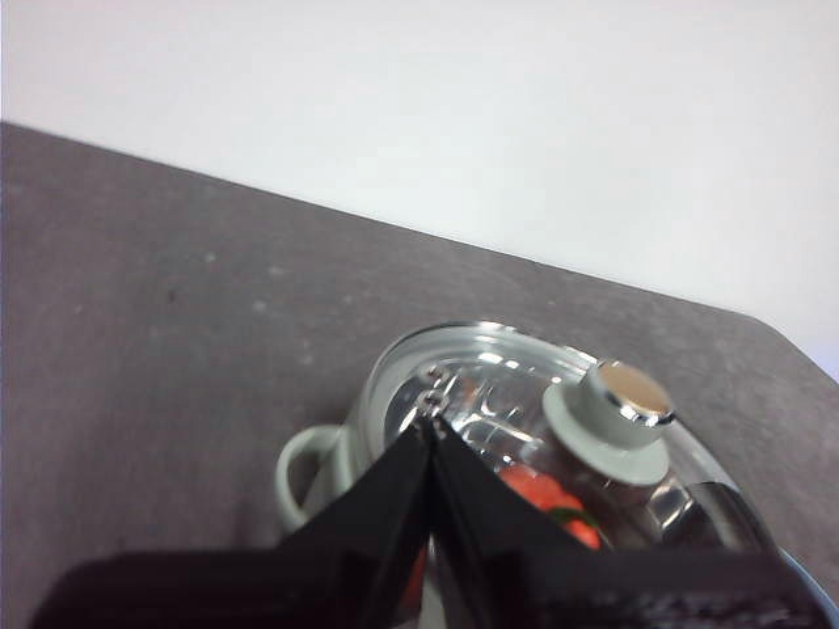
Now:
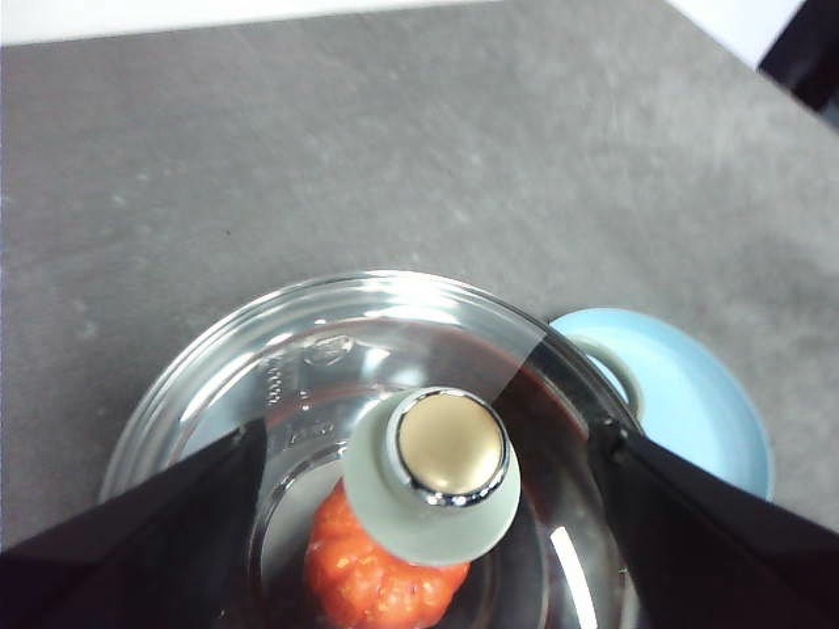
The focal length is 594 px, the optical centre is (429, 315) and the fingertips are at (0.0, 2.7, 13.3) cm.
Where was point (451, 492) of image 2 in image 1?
[643, 413]
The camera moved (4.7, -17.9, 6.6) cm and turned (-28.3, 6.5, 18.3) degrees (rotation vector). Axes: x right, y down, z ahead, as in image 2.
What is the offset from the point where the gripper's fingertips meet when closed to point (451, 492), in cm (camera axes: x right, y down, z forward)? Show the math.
Same point in image 1: (643, 413)
Lens distortion: small
With the camera's turn undone = (643, 413) rotated by (28.3, -6.5, -18.3) degrees = (553, 52)
Shift in y = 52 − 492 = -440 px
Pixels from centre = 52 − 315 = -263 px
Depth = (focal length × move down − pixels from centre × move ahead) / shift = (594 × (-17.9) − (-263) × 6.6) / (-440) = (-10632.6 − (-1735.8)) / (-440) = -8896.8 / (-440) = 20.2 cm
Right of the camera = (x − centre x) × depth / focal length = (451 − 429) × 20.2 / 594 = 0.7 cm
Down from the camera = (y − centre y) × depth / focal length = (492 − 315) × 20.2 / 594 = 6.0 cm
Offset = (right, down, depth) − fingertips = (0.7, 6.0, 20.2) − (0.0, 2.7, 13.3) = (0.7, 3.3, 6.9) cm
Between the fingers? no
